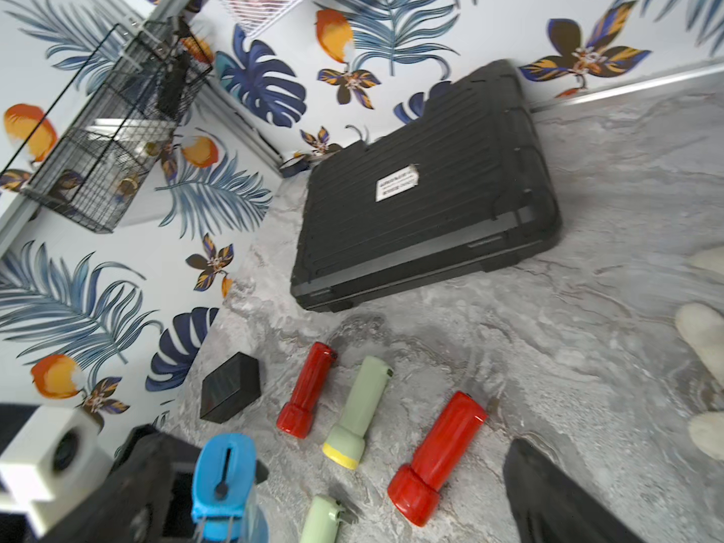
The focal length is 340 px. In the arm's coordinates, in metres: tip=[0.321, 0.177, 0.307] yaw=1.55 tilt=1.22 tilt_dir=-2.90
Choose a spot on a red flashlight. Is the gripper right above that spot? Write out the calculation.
Red flashlight: at (418, 481)
Going straight down, the gripper lands at: (550, 528)
Gap right in the image: about -0.100 m
Gap up in the image: about 0.036 m
Image right, in the arm's axes = (cos(yaw), sin(yaw)) = (cos(1.55), sin(1.55)) = (0.021, 1.000)
Image up, in the arm's axes = (-sin(yaw), cos(yaw)) = (-1.000, 0.021)
Move = gap right * image right + gap up * image up = -0.100 * (0.021, 1.000) + 0.036 * (-1.000, 0.021) = (-0.038, -0.099) m
Target = tip + move = (0.321, 0.177) + (-0.038, -0.099) = (0.283, 0.078) m
Length of the move = sqrt((-0.038)^2 + (-0.099)^2) = 0.106 m
Lined up (within 0.02 m)? 0.106 >= 0.02, so no
